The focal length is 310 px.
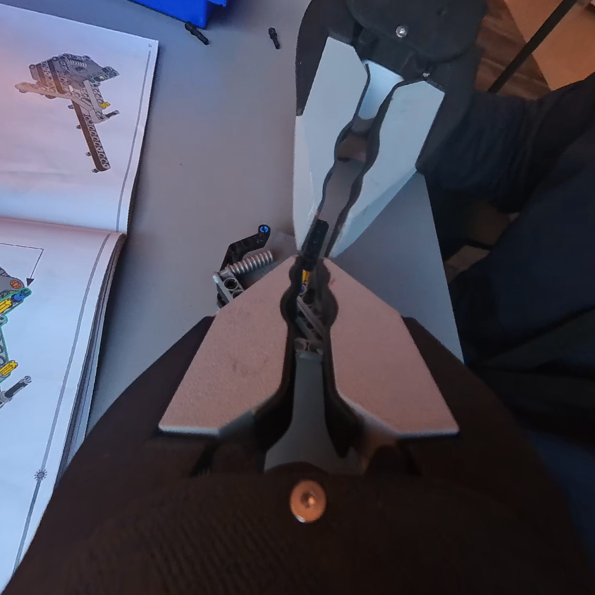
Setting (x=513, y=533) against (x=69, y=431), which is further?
(x=69, y=431)

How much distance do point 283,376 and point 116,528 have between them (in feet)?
0.132

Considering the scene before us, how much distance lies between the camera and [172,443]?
0.064m

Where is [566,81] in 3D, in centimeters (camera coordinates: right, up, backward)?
(244.0, 196.8, -258.9)

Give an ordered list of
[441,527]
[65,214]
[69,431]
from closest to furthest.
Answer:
[441,527], [69,431], [65,214]

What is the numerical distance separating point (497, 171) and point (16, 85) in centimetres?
41.2

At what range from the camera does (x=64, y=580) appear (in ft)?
0.147

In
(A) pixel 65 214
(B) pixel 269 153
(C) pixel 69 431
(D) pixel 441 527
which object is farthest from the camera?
(B) pixel 269 153

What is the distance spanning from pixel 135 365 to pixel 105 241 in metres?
0.067

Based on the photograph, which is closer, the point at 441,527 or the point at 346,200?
the point at 441,527

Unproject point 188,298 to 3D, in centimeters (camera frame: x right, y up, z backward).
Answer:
(-6.3, 0.1, -18.2)

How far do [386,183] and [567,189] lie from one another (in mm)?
170

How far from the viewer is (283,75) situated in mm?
295

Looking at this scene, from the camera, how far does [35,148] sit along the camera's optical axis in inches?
7.45

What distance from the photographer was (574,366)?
0.197m

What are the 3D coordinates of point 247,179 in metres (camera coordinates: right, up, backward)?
(-0.038, 0.090, -0.229)

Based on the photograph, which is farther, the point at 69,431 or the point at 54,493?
the point at 69,431

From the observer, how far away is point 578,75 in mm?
2719

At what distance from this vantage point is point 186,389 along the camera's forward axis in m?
0.075

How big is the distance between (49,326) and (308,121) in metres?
0.151

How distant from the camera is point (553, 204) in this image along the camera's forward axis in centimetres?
22.0

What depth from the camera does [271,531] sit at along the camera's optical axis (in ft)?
0.157

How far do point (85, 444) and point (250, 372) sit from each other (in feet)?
0.117
